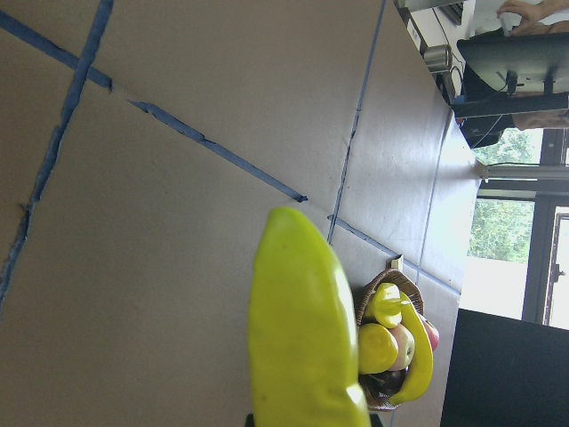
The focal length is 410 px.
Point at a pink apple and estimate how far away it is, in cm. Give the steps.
Position in the image: (405, 342)
Endpoints: (401, 325), (401, 369)
Size in the image = 369 − 325 = 44 px
Real size ≈ 6.9 cm
Depth = focal length × real size / size in the image = 410 × 6.9 / 44 = 64.3 cm
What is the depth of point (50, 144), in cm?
29.2
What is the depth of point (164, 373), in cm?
38.8
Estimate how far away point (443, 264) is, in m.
1.069
